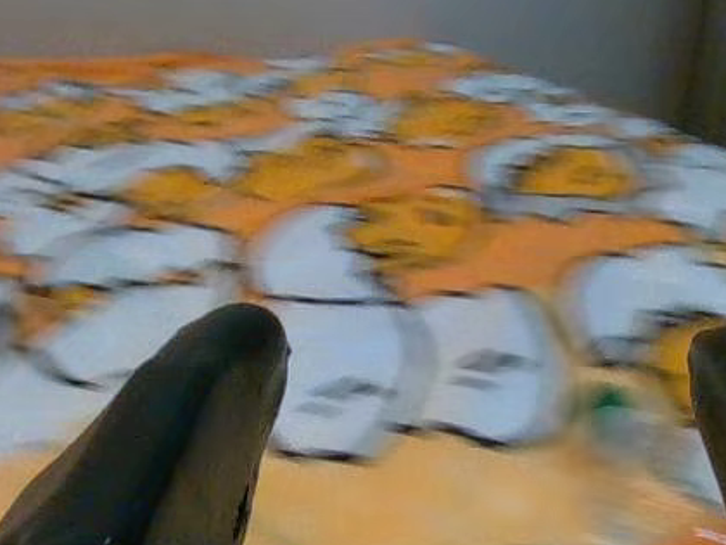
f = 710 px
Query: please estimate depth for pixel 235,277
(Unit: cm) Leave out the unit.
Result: 50.8
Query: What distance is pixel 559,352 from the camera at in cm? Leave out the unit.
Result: 38.7
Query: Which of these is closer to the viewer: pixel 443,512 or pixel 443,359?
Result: pixel 443,512
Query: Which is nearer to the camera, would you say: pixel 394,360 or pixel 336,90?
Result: pixel 394,360
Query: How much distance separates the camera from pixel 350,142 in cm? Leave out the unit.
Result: 75.5
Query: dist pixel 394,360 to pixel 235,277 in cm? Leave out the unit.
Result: 15.8
